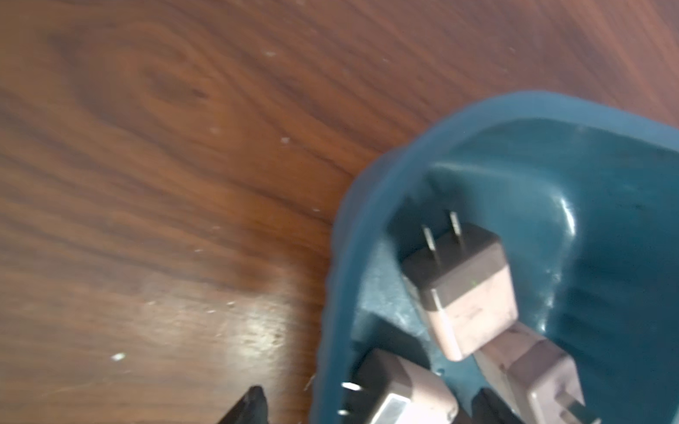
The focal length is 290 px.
(1) Compute the depth of pixel x=116, y=216 in camera coordinates.
Solution: About 0.109 meters.
(2) For this image, is pixel x=106, y=295 less than 0.05 meters away from the camera? Yes or no?
Solution: No.
(3) Estimate the camera's range to pixel x=665, y=82.
Solution: About 0.155 meters.
(4) Looking at this photo, what's the depth of pixel x=70, y=216?
Solution: About 0.106 meters.
